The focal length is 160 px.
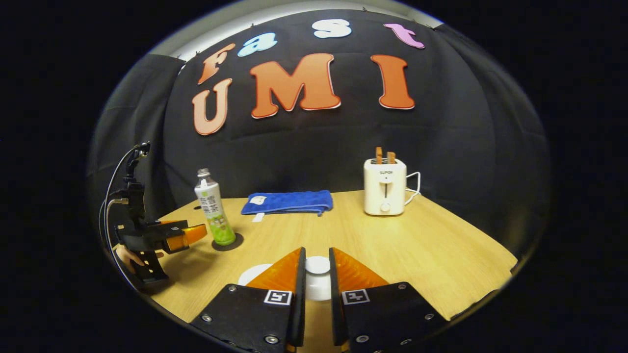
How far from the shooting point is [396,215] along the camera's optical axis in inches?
15.95

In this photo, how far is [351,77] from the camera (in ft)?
1.619

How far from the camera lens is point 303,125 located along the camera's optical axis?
0.585 m

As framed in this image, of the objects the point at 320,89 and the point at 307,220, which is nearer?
the point at 307,220

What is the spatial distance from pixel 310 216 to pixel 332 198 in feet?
0.559

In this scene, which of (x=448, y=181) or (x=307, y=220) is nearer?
(x=307, y=220)

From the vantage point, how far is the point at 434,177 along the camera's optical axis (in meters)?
0.570

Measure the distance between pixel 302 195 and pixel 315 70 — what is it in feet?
1.927

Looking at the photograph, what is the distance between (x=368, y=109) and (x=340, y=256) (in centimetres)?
60.3

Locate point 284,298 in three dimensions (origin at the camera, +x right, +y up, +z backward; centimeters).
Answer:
(-1.7, -7.3, -6.2)

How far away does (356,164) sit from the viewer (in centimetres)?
62.3

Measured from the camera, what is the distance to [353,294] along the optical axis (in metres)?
0.065

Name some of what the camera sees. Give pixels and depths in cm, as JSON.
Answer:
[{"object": "lid", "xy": [317, 264], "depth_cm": 11.9}]

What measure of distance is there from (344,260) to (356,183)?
1.833 ft

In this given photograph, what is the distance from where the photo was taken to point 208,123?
0.570m

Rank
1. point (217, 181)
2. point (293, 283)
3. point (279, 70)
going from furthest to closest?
point (217, 181)
point (279, 70)
point (293, 283)

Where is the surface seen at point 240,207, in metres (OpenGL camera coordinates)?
(-0.298, -0.121, -0.578)

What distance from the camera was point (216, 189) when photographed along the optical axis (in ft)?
0.967
